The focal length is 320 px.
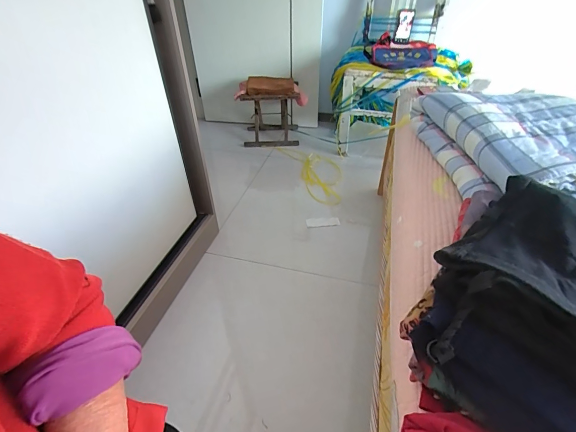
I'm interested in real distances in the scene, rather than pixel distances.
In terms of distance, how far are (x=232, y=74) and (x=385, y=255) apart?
1867 mm

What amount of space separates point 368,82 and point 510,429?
155.1cm

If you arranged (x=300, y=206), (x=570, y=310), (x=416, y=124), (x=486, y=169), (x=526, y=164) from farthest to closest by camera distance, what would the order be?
1. (x=300, y=206)
2. (x=416, y=124)
3. (x=486, y=169)
4. (x=526, y=164)
5. (x=570, y=310)

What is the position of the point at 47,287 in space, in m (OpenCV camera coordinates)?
(-0.173, 0.052, 0.230)

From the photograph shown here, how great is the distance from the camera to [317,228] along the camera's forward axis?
4.504ft

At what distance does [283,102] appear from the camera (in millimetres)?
1799

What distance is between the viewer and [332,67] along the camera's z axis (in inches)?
78.38

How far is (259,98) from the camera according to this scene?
1.701 metres

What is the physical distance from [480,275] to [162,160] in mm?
1072

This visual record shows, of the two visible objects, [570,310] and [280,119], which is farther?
[280,119]

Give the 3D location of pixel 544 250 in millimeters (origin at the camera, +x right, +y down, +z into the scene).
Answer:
(289, 39, 361)

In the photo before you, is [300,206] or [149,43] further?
[300,206]

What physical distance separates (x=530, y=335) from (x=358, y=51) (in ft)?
5.457

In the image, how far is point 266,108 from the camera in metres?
1.825

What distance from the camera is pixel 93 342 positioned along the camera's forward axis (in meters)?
0.241

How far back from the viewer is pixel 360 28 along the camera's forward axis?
5.918 ft

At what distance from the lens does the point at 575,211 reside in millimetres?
384

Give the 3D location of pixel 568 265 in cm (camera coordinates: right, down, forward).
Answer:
(30.3, 5.4, 34.6)

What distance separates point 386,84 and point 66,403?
5.374ft

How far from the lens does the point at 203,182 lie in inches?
47.16

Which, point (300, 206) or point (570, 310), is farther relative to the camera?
point (300, 206)

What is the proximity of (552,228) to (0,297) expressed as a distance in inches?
20.36

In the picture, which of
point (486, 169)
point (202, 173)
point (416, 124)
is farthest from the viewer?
point (202, 173)
